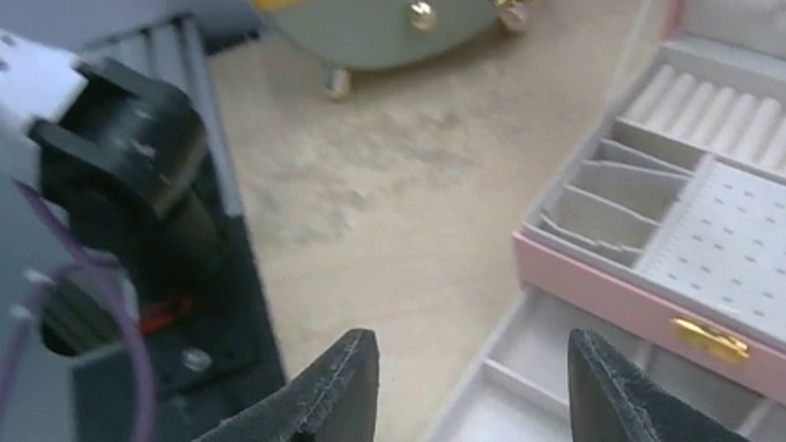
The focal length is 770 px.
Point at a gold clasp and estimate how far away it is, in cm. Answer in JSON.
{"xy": [714, 342], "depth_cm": 36.0}
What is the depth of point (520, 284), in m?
0.482
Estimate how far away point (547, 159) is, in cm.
54.1
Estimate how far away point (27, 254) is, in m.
0.546
